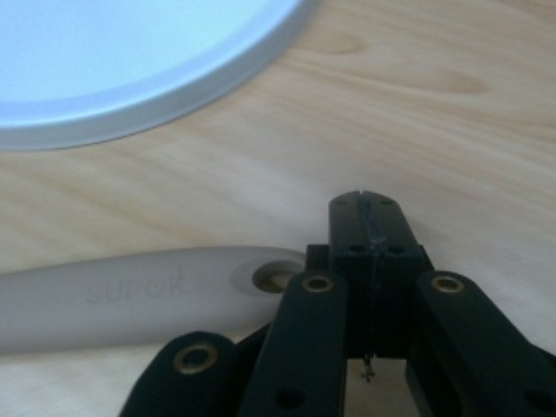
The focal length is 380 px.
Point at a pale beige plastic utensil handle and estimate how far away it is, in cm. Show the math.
Position in the image: (138, 299)
Opposite edges: (125, 258), (132, 343)
Span in pixels = sqrt((132 - 125)^2 + (343 - 258)^2) = 85 px
Real span: about 2.3 cm
Distance from the camera = focal length * real span / span in pixels = 380 * 2.3 / 85 = 10.3 cm
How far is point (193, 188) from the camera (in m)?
0.12
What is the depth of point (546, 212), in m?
0.12
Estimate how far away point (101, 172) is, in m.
0.12
